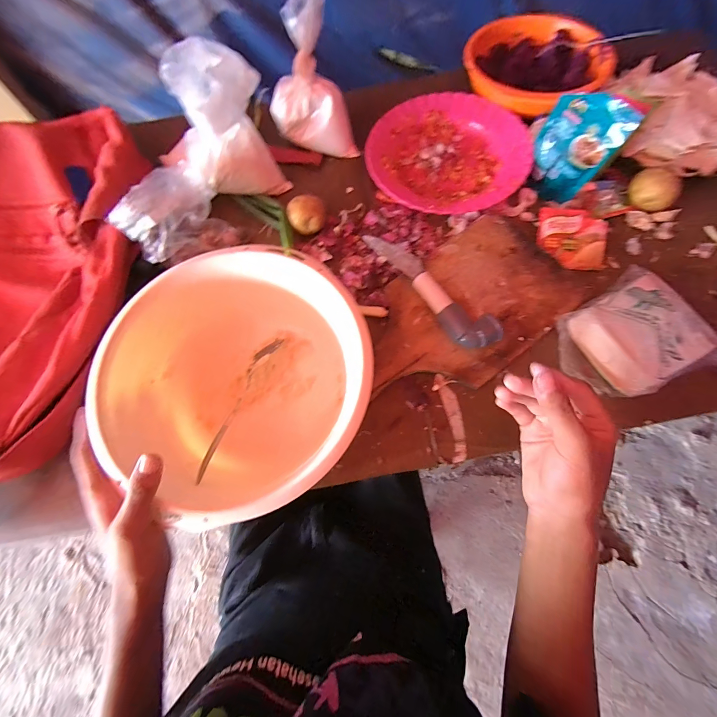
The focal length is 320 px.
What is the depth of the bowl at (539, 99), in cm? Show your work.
Edge pixels: (462, 62), (617, 62)
True size across the line of sight ≈ 23.2 cm
Apparent size = 617 − 462 = 155 px
Depth = focal length × true size ÷ apparent size = 320 × 23.2 ÷ 155 = 47.9 cm
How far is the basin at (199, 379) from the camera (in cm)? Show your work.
Edge pixels: (85, 390), (371, 388)
True size across the line of sight ≈ 29.5 cm
Apparent size = √((371 − 85)² + (390 − 388)²) = 286 px
Depth = focal length × true size ÷ apparent size = 320 × 29.5 ÷ 286 = 33.0 cm
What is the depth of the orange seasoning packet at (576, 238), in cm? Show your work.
Edge pixels: (536, 238), (607, 238)
True size across the line of sight ≈ 9.0 cm
Apparent size = 607 − 536 = 71 px
Depth = focal length × true size ÷ apparent size = 320 × 9.0 ÷ 71 = 40.6 cm
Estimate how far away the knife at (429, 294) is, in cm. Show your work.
Edge pixels: (361, 237), (494, 343)
True size across the line of sight ≈ 19.9 cm
Apparent size = √((494 − 361)² + (343 − 237)²) = 170 px
Depth = focal length × true size ÷ apparent size = 320 × 19.9 ÷ 170 = 37.5 cm
